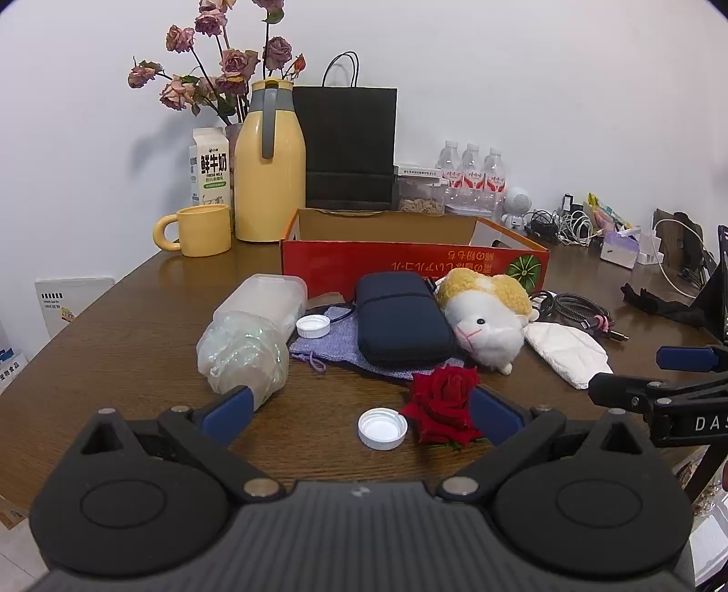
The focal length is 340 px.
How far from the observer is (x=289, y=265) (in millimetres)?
348

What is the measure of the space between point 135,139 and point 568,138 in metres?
1.243

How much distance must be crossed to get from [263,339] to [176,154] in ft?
2.617

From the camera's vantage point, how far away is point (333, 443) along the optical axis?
194 millimetres

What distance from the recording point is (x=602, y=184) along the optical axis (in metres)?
0.853

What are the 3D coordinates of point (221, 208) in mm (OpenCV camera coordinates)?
(-236, -161, 522)

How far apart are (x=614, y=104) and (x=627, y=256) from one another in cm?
57.8

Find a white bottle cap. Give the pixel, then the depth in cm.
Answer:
[382,428], 19.7 cm

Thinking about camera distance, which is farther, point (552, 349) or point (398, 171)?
point (398, 171)

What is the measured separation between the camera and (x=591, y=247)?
2.617 feet

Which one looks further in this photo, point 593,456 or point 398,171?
point 398,171

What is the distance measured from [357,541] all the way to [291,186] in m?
0.608

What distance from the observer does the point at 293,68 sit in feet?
1.677

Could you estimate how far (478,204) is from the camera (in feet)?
2.663

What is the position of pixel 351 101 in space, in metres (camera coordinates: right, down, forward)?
(-0.024, -0.439, 0.641)

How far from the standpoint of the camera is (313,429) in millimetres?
203

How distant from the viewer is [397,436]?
7.57 inches

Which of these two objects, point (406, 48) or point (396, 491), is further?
point (406, 48)
